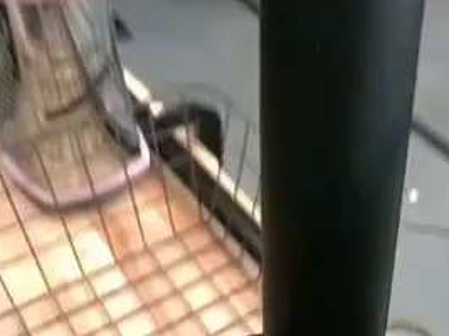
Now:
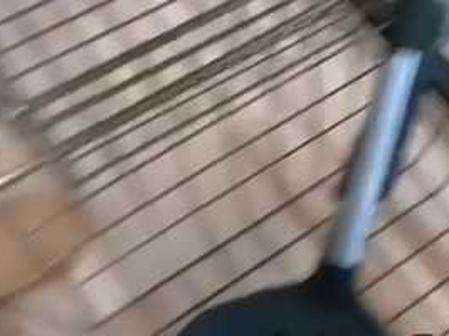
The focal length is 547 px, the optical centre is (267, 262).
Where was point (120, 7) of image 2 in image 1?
[80, 321]
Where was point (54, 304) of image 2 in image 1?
out of view
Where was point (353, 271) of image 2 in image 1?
out of view
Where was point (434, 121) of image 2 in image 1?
out of view
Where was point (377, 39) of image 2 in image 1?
out of view
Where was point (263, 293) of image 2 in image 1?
out of view
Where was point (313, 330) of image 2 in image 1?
out of view
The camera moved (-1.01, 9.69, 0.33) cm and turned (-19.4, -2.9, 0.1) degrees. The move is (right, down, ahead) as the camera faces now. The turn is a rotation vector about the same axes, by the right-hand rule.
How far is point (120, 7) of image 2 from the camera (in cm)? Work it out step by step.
Same point in image 1: (80, 321)
Lens distortion: small
Corrected for the turn = (80, 321) rotated by (19.4, 2.9, -0.1) degrees = (107, 134)
Parallax in y = 134 - 7 = 127 px
Pixels from centre = 134 - 262 = -128 px
Depth = (focal length * move down - pixels from centre * move ahead) / parallax = (547 * 9.69 - (-128) * 0.33) / 127 = (5300.43 - (-42.24)) / 127 = 5342.67 / 127 = 42.1 cm
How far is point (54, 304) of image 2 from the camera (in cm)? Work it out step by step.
Same point in image 1: out of view, so can't triangulate
Depth ~ 33.1 cm
